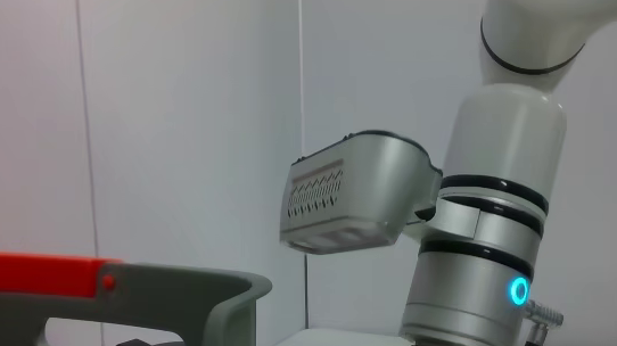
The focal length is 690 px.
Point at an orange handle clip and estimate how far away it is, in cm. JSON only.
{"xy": [27, 272], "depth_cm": 43.0}
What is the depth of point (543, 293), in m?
0.831
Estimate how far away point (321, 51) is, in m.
0.894
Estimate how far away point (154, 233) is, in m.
0.652
